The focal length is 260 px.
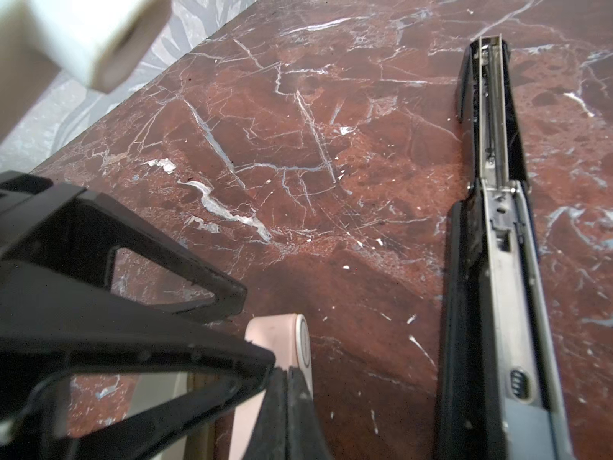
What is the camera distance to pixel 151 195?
23.8 centimetres

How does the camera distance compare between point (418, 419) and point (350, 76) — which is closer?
point (418, 419)

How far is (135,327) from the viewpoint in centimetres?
5.8

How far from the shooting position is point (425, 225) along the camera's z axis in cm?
16.4

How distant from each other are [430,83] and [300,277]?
0.201 meters

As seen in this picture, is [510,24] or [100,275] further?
[510,24]

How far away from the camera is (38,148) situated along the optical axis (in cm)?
37.2

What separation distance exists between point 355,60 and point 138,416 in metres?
0.330

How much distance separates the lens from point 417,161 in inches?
7.61

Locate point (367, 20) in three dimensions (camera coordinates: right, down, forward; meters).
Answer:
(0.075, -0.248, 0.338)

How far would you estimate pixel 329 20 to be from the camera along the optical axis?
0.367m

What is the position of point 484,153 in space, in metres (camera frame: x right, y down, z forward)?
(0.096, -0.039, 0.151)

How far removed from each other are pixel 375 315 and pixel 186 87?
38.1 cm

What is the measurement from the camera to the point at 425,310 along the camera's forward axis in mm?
138

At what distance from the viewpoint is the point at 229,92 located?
317mm

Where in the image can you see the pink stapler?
(280, 338)

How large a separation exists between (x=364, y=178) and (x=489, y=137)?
0.073m

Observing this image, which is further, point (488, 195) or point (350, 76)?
point (350, 76)
